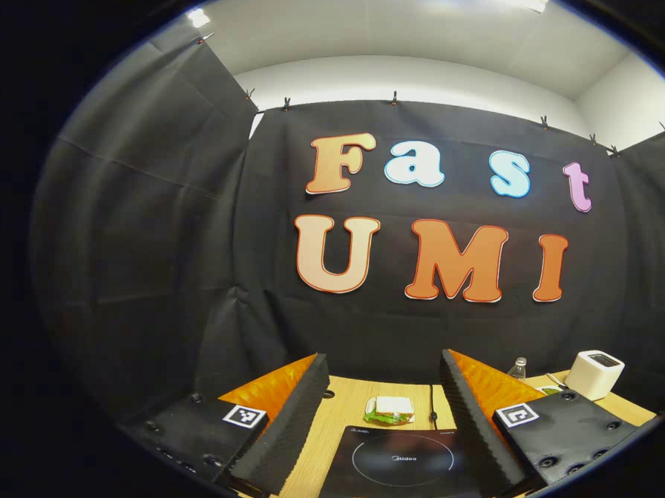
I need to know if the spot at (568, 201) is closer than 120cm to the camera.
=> Yes
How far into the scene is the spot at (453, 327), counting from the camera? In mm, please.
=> It's 686mm away.
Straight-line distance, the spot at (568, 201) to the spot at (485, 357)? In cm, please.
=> Roughly 80.7cm.
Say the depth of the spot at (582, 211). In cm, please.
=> Looks like 55.7cm.
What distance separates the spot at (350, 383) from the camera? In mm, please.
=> Around 683mm.
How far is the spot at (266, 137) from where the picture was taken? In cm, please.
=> Roughly 91.4cm.
